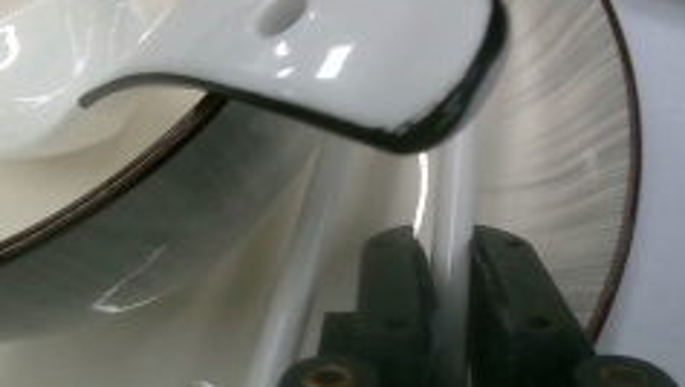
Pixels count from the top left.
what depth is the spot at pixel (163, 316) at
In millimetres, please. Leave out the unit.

134

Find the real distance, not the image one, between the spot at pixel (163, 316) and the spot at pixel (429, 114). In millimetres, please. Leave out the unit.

101

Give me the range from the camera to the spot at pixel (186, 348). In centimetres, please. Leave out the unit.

13.0

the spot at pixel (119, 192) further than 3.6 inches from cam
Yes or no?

No

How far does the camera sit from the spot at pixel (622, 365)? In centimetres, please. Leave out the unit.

6.7

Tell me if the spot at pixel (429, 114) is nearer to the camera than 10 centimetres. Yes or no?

Yes

